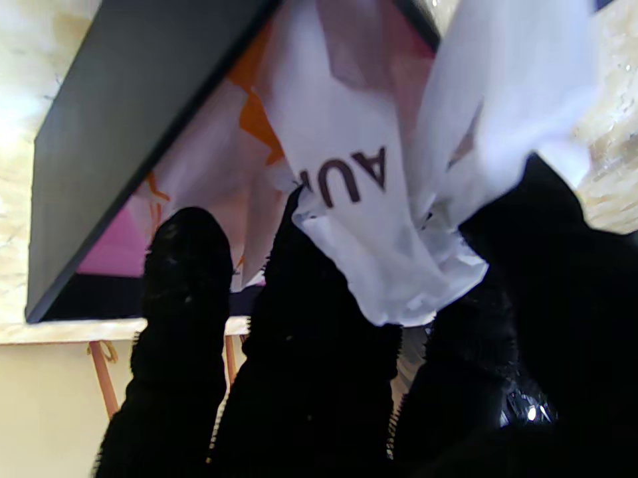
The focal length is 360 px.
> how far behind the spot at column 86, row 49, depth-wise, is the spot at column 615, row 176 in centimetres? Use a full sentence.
Taking the spot at column 86, row 49 as the reference, the spot at column 615, row 176 is farther away by 25.9 cm.
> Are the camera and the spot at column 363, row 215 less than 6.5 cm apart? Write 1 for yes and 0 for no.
0
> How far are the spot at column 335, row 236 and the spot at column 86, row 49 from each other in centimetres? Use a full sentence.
The distance of the spot at column 335, row 236 from the spot at column 86, row 49 is about 10.0 cm.
